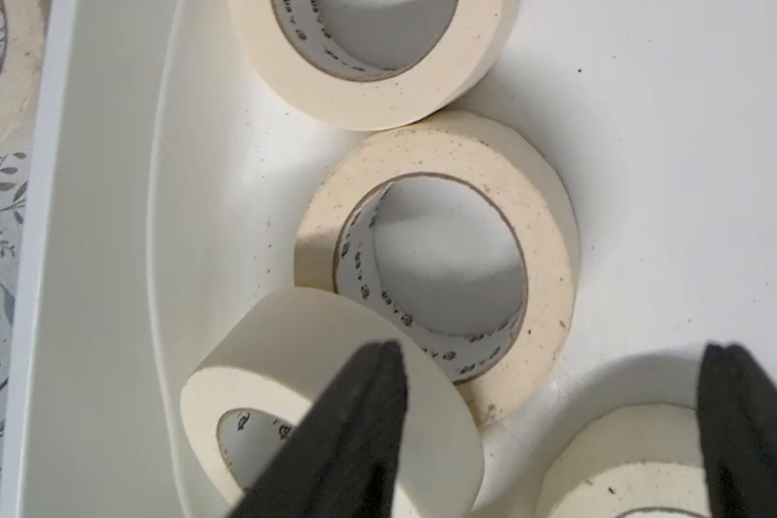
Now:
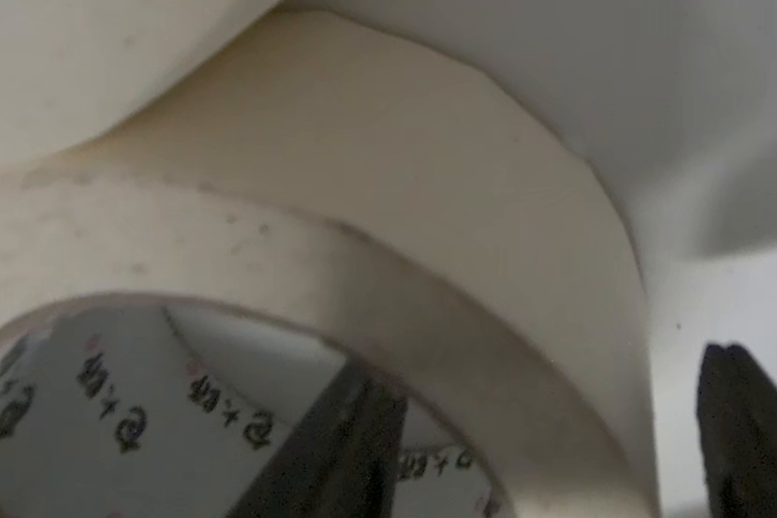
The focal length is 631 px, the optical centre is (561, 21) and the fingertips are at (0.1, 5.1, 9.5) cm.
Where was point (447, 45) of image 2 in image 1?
[498, 118]
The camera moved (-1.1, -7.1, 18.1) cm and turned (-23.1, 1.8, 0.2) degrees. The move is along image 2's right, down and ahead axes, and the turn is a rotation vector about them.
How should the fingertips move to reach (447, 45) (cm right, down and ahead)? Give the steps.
In image 1: (498, 118)
Lens distortion: small, but non-square pixels can throw off triangulation
Depth by eye ≈ 10.0 cm
Right of the camera = (x - centre x) · depth / focal length = (447 - 561) · 10.0 / 631 = -1.8 cm
Down from the camera = (y - centre y) · depth / focal length = (45 - 21) · 10.0 / 631 = 0.4 cm
From the fingertips = (right, down, depth) - fingertips = (-1.8, 0.4, 10.0) - (0.1, 5.1, 9.5) = (-1.9, -4.7, 0.5) cm
If I closed now, would that point be between the fingertips? no
